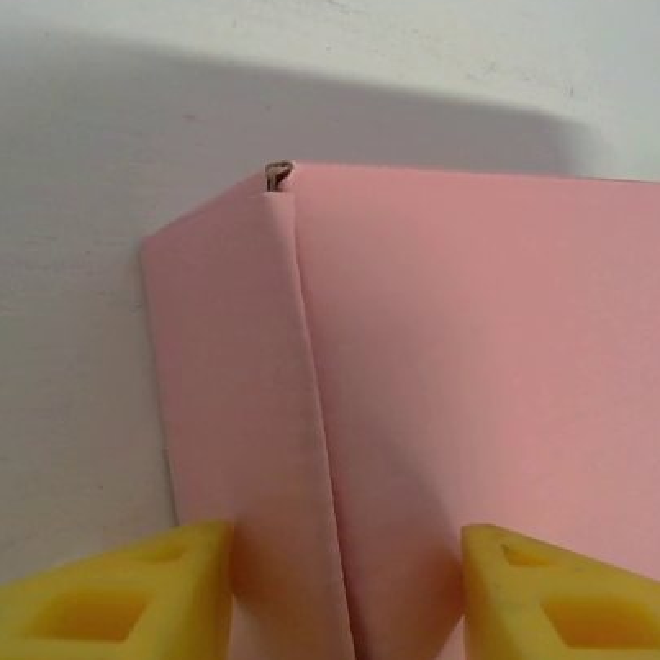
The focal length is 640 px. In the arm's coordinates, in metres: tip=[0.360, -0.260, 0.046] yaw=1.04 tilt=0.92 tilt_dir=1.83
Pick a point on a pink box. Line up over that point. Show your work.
Pink box: at (406, 356)
Going straight down, the gripper lands at: (347, 554)
Error right in the image: about 0.002 m
Error up in the image: about 0.028 m
Image right, in the arm's axes = (cos(yaw), sin(yaw)) = (cos(1.04), sin(1.04)) = (0.506, 0.862)
Image up, in the arm's axes = (-sin(yaw), cos(yaw)) = (-0.862, 0.506)
Move = error right * image right + error up * image up = 0.002 * (0.506, 0.862) + 0.028 * (-0.862, 0.506) = (-0.023, 0.016) m
Target = tip + move = (0.360, -0.260) + (-0.023, 0.016) = (0.337, -0.244) m
Length of the move = sqrt((-0.023)^2 + 0.016^2) = 0.028 m
Lined up before the move (within 0.02 m)? 0.028 >= 0.02, so no
